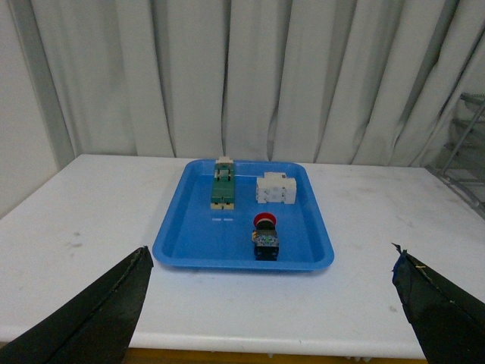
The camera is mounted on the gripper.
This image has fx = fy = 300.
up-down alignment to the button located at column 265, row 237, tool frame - down 22.3 centimeters
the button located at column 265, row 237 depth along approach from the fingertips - 27.7 centimeters
